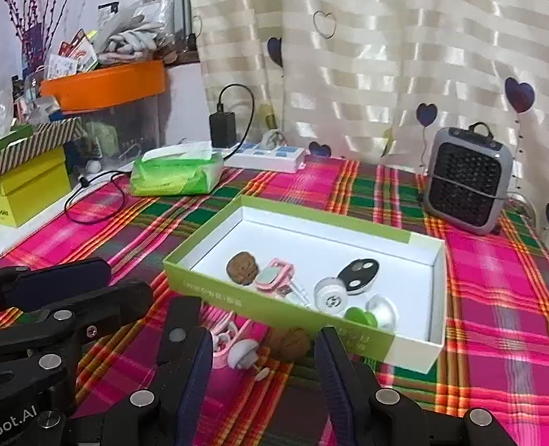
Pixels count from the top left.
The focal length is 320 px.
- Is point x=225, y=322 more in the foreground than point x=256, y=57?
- yep
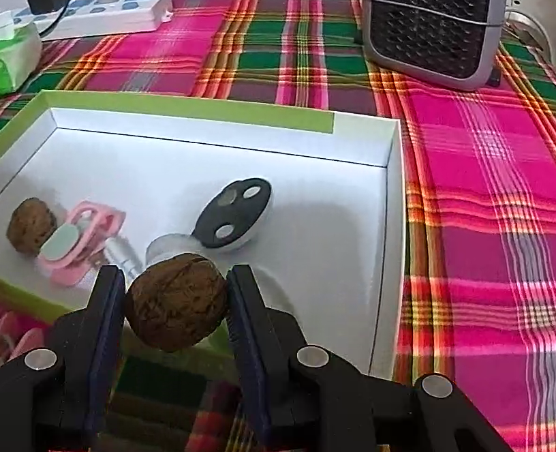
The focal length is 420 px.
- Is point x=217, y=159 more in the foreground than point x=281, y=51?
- yep
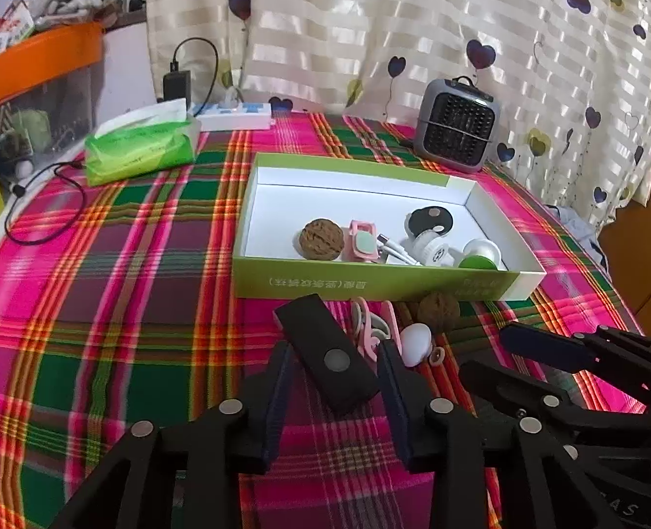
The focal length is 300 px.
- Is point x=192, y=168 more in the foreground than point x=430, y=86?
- yep
